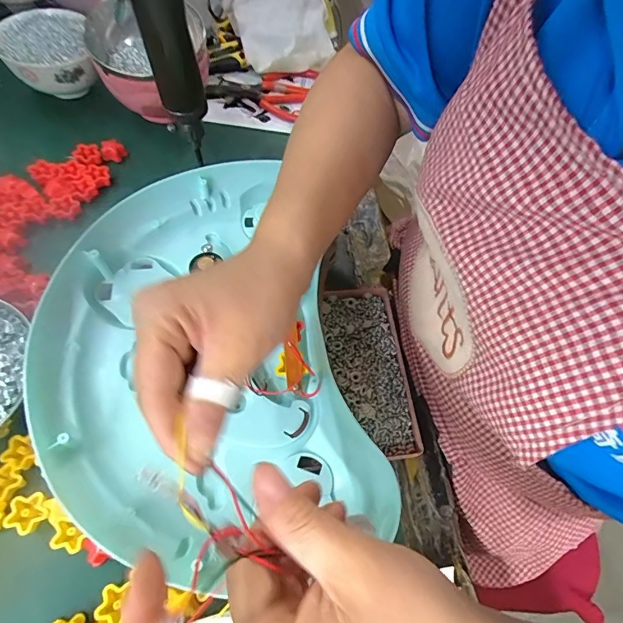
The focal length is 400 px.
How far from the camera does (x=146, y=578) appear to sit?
13.7 centimetres

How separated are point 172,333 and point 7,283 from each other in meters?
0.27

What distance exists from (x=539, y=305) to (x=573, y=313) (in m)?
0.02

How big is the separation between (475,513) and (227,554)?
258mm

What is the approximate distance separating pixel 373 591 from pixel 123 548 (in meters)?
0.16

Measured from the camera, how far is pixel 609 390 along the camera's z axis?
152 mm

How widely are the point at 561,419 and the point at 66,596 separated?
1.270ft

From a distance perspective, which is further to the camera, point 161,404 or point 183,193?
point 183,193

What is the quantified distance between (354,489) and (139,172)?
0.41 m

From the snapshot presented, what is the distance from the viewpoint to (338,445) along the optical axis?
275 millimetres

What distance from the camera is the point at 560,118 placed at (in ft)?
0.49

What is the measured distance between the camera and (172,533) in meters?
0.24

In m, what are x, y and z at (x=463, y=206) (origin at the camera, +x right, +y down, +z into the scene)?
(0.082, -0.056, 0.213)

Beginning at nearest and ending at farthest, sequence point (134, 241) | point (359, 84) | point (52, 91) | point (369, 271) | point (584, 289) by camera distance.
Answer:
point (584, 289), point (359, 84), point (134, 241), point (369, 271), point (52, 91)

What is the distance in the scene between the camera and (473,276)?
208 mm

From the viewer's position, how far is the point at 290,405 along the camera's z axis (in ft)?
0.96

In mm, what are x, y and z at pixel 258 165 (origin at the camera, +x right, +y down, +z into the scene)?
(-47, -132, 375)

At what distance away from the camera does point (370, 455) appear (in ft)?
0.86

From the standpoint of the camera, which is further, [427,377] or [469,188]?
[427,377]

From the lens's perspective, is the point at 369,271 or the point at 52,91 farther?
the point at 52,91

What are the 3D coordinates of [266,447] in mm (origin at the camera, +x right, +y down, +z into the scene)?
(-32, 97, 278)

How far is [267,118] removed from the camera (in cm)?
52.4

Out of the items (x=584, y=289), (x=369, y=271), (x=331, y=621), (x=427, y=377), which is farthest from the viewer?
(x=369, y=271)
